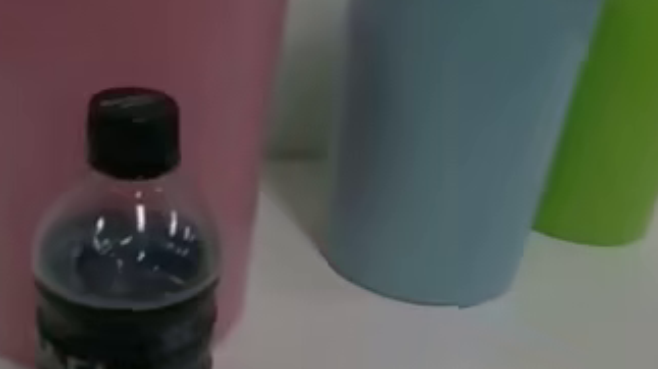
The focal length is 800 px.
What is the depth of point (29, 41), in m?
0.32
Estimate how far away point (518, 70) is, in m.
0.46
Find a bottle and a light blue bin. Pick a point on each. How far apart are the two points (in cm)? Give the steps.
Bottle: at (125, 284), depth ≈ 27.8 cm
Light blue bin: at (461, 76), depth ≈ 45.4 cm
Difference across the image ≈ 15.9 cm
Depth difference = 45.4 - 27.8 = 17.6 cm
Distance = sqrt(difference across the image^2 + depth difference^2) = sqrt(15.9^2 + 17.6^2) = 23.7 cm
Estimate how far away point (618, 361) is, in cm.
51.0
